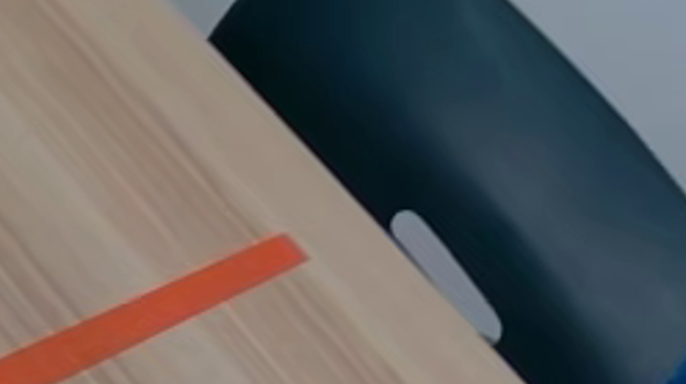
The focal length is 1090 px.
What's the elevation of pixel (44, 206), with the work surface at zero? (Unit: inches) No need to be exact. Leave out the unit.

0

